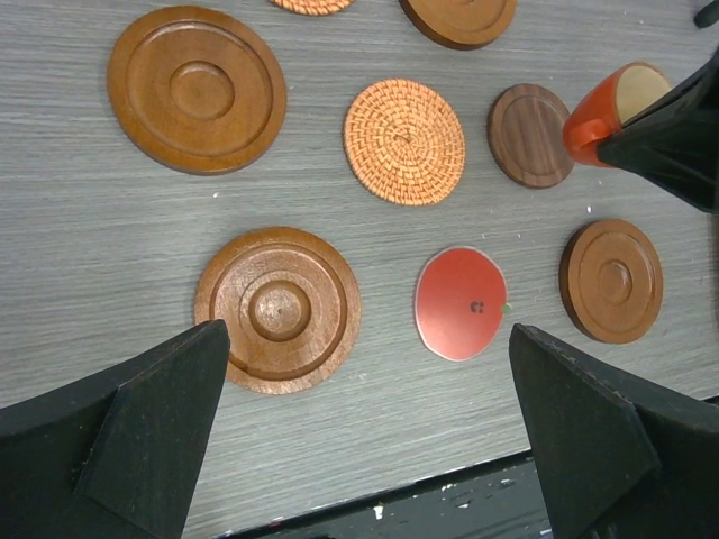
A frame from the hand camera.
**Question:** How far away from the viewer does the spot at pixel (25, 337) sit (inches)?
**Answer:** The spot at pixel (25, 337) sits about 11.1 in away.

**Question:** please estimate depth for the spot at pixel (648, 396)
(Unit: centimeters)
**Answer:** The spot at pixel (648, 396) sits about 8.3 cm away.

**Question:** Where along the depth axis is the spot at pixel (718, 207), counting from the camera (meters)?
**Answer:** Around 0.241 m.

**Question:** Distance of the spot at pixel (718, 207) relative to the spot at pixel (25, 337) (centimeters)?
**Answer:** Approximately 38.6 cm.

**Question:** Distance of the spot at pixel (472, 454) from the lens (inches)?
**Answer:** I'd estimate 14.5 in.

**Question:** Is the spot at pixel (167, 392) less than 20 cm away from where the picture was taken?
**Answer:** Yes.

